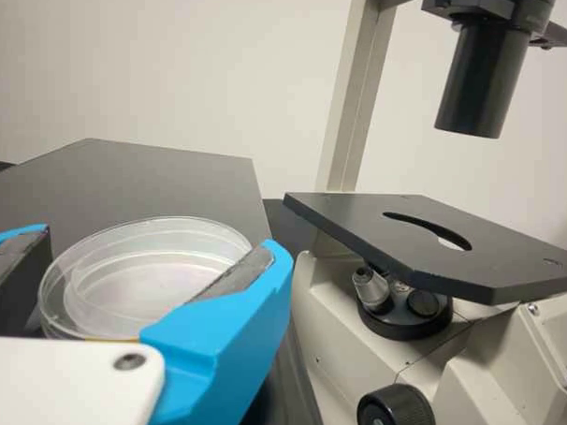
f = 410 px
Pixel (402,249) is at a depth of 10.8 inches.
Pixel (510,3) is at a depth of 10.2 inches.
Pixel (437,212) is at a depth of 15.5 inches.
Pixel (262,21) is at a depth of 37.9 inches.
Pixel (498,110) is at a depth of 11.4 inches.
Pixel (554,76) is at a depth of 40.3 inches.
